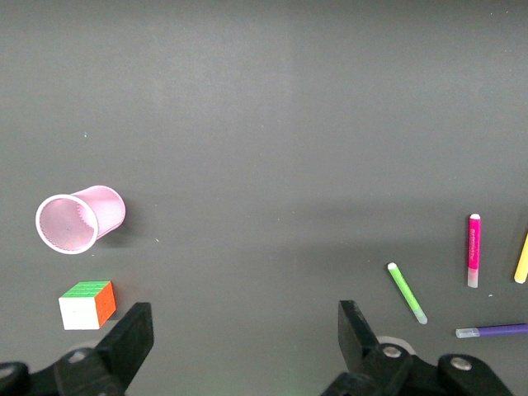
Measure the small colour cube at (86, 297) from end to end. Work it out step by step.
Actual size: about 8.8 cm
Endpoints: (84, 281), (92, 329)
Size in pixels = sqrt((92 - 84)^2 + (329 - 281)^2) = 49 px
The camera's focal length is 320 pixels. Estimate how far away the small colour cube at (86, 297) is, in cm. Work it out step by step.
Distance from the camera = focal length * actual size / size in pixels = 320 * 8.8 / 49 = 57.5 cm
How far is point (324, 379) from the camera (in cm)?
61.8
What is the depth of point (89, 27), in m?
0.484
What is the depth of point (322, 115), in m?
0.504
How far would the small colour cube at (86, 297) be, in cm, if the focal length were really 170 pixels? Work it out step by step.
Distance from the camera = focal length * actual size / size in pixels = 170 * 8.8 / 49 = 30.5 cm
